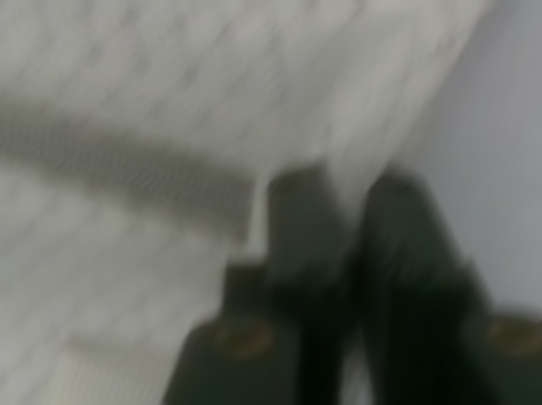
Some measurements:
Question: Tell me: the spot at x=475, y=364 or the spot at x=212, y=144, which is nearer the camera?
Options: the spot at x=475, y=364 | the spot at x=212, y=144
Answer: the spot at x=475, y=364

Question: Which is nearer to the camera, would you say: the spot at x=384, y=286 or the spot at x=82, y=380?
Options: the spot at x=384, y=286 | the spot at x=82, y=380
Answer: the spot at x=384, y=286

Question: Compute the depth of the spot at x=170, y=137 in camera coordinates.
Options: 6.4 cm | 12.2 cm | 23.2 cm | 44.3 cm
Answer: 12.2 cm

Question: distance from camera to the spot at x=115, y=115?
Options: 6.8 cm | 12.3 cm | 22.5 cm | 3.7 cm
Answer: 12.3 cm

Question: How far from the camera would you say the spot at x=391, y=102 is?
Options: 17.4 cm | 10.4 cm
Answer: 10.4 cm

